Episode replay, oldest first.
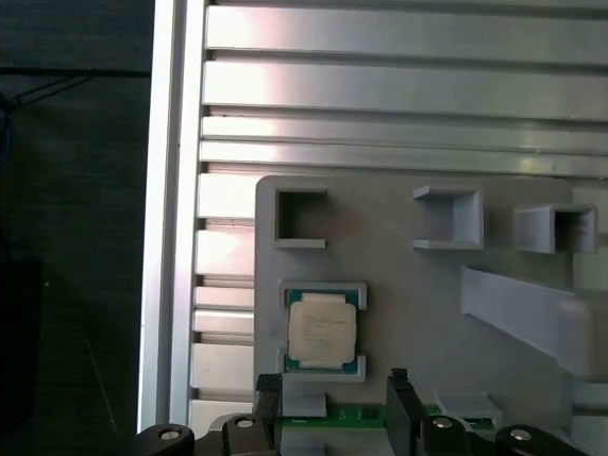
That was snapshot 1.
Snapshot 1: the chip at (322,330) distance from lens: 10.7 inches
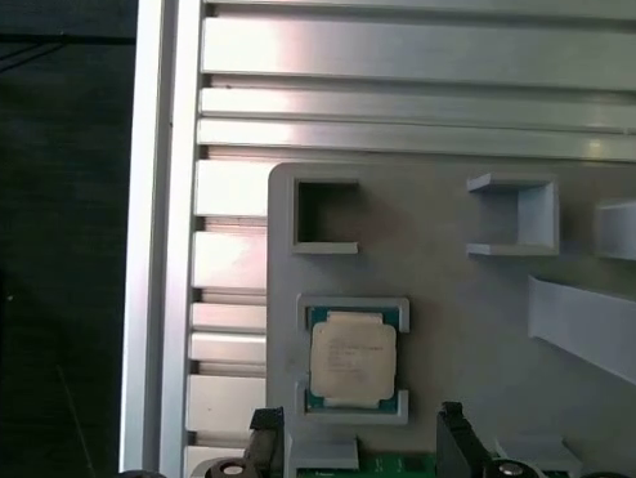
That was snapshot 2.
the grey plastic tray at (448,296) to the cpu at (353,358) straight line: 2.4 inches
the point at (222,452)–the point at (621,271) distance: 9.4 inches
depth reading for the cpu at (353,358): 10.3 inches
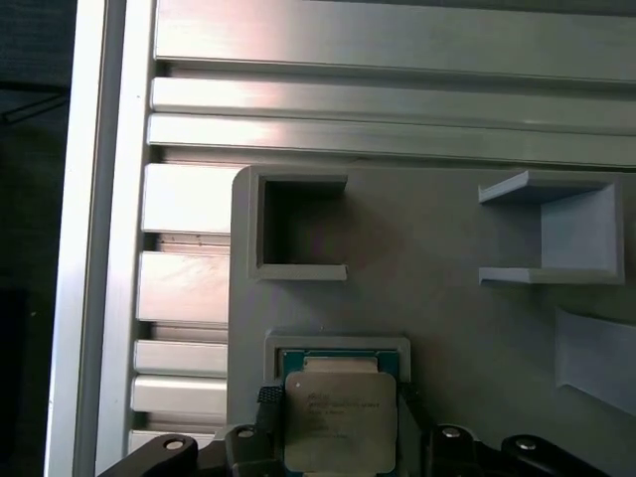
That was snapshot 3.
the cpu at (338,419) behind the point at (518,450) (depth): 1.7 inches
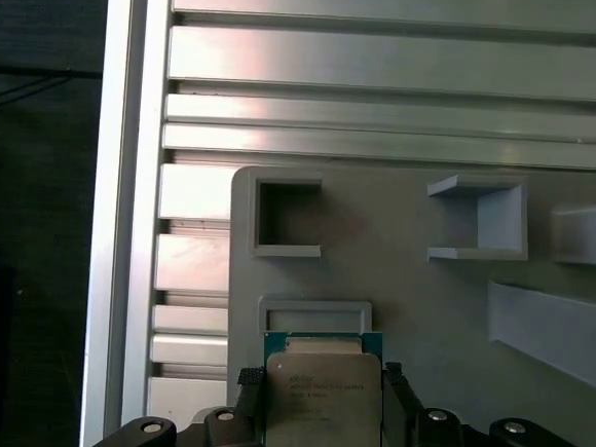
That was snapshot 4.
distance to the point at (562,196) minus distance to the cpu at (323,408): 3.0 inches
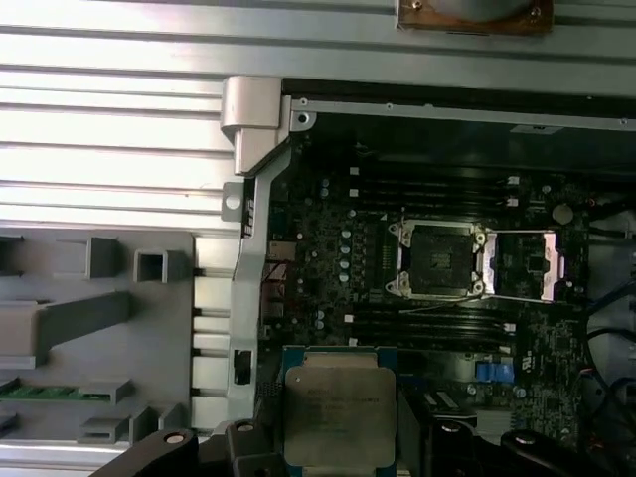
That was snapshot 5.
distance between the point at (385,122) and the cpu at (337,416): 6.8 inches
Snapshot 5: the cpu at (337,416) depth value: 5.9 inches
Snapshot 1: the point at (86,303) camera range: 45.7 inches
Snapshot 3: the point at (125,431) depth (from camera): 6.9 inches
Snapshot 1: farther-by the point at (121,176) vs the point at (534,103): 34.5 inches
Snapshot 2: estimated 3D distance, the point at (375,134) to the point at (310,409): 5.9 inches
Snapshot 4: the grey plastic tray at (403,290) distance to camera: 8.7 inches
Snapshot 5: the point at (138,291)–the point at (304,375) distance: 11.5 inches
